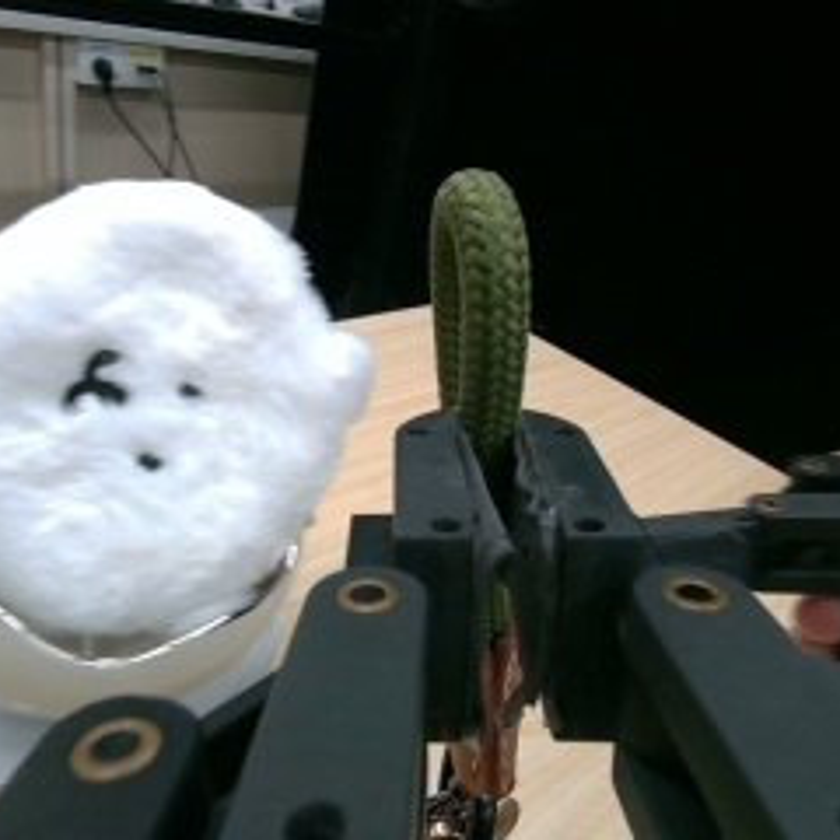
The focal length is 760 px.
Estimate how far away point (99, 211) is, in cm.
23.6
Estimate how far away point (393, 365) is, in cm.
57.2
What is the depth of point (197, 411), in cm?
24.9
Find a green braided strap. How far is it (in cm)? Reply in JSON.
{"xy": [477, 232], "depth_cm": 9.3}
